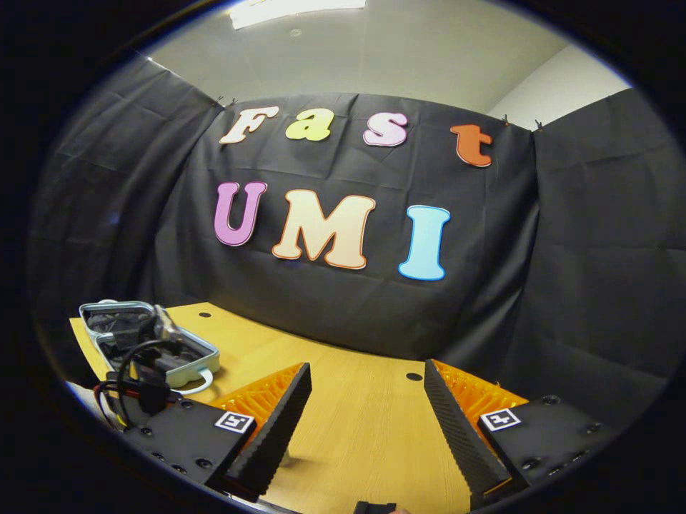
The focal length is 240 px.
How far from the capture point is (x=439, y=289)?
75.5 cm

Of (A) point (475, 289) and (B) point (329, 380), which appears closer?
(B) point (329, 380)

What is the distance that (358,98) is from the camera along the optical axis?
0.870m

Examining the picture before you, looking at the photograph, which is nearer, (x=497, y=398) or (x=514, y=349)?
(x=497, y=398)

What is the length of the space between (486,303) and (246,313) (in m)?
0.971

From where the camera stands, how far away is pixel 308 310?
0.836 meters

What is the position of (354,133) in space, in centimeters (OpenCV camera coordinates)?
(3.5, -60.9, 85.6)

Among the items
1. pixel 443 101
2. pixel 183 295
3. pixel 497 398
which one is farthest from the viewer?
pixel 443 101

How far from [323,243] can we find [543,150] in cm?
112.8

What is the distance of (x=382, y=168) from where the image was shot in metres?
0.822

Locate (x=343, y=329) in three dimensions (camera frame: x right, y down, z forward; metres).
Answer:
(-0.003, 0.306, 0.814)

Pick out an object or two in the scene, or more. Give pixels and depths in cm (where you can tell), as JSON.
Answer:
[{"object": "open suitcase", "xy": [196, 358]}, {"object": "table", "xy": [362, 421], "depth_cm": 38.5}, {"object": "lit ceiling panel", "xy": [298, 8]}, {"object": "black cloth wall", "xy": [591, 250]}]

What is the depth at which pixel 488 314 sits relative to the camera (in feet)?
2.425

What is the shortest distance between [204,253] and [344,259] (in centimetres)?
65.7

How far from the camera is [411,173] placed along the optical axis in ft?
2.629

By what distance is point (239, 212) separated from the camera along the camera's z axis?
2.942 feet

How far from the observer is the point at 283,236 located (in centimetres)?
85.9

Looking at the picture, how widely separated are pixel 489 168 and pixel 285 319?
1100mm
